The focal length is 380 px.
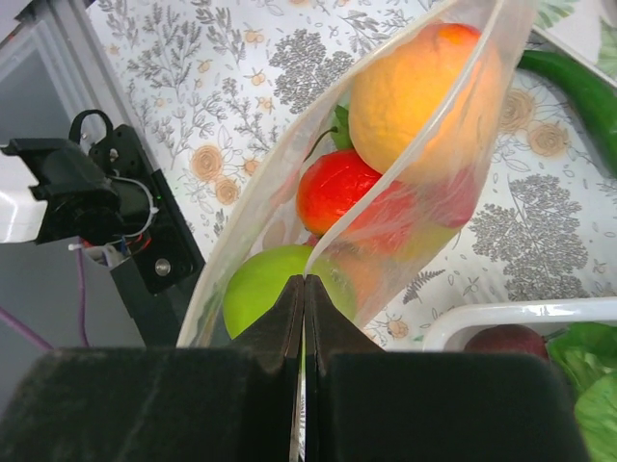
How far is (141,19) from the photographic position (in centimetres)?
44.0

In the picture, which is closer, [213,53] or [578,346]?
[578,346]

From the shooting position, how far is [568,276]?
319 mm

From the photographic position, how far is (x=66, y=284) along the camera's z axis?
0.483m

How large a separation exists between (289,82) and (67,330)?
416 mm

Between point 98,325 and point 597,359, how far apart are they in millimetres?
508

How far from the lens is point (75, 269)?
18.81 inches

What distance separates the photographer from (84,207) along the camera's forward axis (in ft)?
1.066

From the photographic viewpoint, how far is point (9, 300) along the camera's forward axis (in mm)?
514

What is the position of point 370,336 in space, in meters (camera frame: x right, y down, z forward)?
(0.060, 0.099, 0.369)

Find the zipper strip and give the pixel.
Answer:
[362, 204]

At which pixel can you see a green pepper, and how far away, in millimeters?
[578, 91], 296 millimeters

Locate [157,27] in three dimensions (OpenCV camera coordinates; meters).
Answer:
(-0.175, -0.241, 0.434)

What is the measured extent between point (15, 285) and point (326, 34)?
513 mm

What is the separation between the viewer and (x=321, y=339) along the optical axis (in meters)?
0.083

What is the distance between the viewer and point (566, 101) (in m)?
0.316

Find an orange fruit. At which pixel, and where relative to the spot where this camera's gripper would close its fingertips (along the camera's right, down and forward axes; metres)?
(424,91), offset (0.052, -0.082, 0.015)

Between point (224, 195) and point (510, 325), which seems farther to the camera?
point (224, 195)

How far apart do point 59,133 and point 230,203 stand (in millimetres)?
266

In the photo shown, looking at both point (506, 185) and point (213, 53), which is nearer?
point (506, 185)
